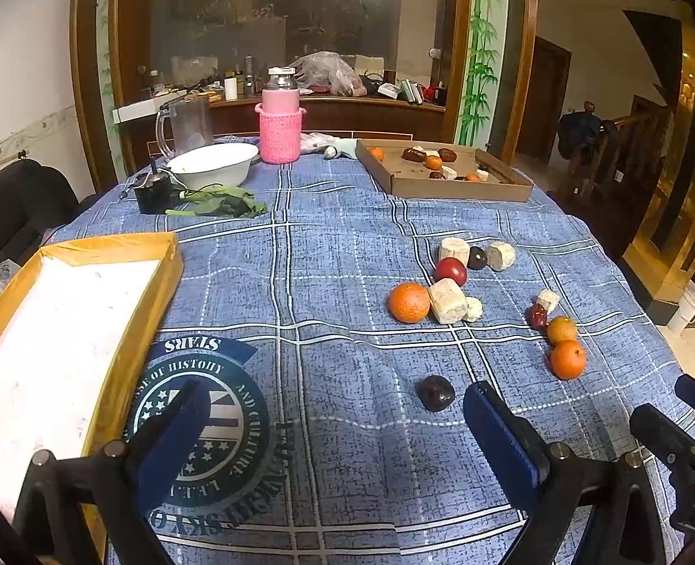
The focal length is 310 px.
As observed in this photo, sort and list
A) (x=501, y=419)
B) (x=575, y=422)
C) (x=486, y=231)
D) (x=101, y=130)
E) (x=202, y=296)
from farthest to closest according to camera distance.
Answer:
(x=101, y=130), (x=486, y=231), (x=202, y=296), (x=575, y=422), (x=501, y=419)

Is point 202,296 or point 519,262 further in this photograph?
point 519,262

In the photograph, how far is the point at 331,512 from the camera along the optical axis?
137mm

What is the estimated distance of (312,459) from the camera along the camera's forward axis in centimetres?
16.2

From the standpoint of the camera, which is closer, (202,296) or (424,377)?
(424,377)

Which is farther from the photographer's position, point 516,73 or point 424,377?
point 516,73

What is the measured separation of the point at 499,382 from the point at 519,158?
4534 millimetres

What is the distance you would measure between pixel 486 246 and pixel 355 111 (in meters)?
0.708

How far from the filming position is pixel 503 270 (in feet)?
1.081

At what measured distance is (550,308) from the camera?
270mm

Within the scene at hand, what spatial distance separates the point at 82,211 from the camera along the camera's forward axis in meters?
0.847

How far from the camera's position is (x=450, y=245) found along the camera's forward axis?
311 millimetres

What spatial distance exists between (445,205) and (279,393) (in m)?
0.331

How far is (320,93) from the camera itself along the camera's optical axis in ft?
2.816

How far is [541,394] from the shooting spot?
20.3 centimetres

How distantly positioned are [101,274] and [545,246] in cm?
59.3

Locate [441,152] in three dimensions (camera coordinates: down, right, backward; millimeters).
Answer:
(-280, 203, -598)

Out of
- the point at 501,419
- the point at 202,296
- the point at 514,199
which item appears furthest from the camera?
the point at 514,199

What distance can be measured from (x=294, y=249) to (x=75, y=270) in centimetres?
29.0

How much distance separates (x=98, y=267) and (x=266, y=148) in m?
0.363

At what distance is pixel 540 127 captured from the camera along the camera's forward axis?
3.431 meters

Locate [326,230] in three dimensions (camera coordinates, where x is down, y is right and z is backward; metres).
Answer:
(-0.057, -0.023, -0.333)

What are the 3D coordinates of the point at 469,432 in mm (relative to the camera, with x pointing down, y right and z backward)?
(101, 84, -180)
